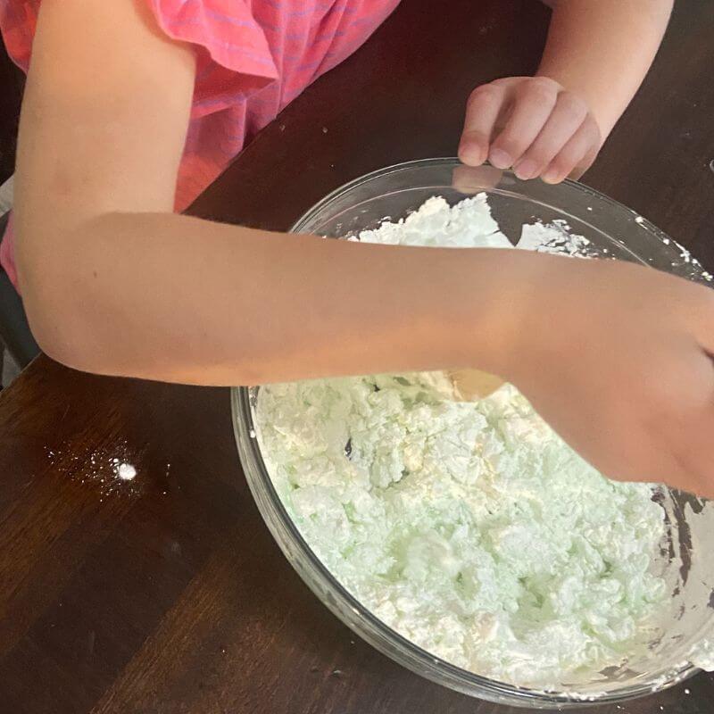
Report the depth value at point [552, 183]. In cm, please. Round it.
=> Its depth is about 61cm.
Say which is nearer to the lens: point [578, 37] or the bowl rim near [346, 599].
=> The bowl rim near [346, 599] is nearer the lens.
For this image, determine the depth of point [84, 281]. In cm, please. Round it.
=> About 46cm from the camera.
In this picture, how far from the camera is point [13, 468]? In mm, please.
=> That's 512mm.
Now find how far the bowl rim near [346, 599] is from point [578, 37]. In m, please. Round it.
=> Straight line: 0.35m.
